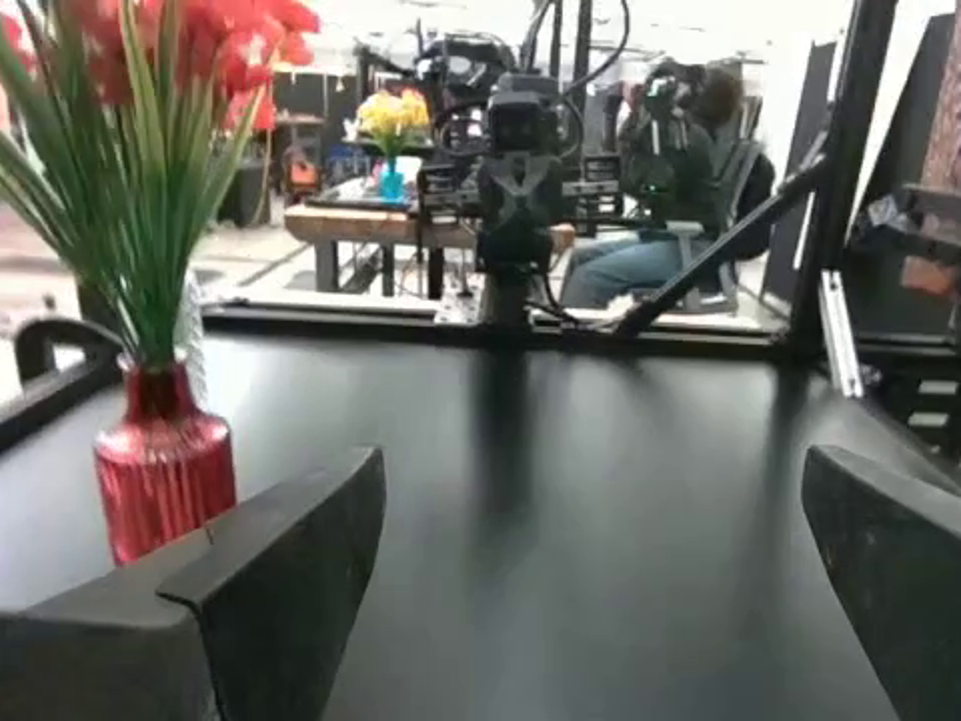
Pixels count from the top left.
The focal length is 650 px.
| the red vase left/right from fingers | 184 millimeters to the left |
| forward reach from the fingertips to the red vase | 166 millimeters |
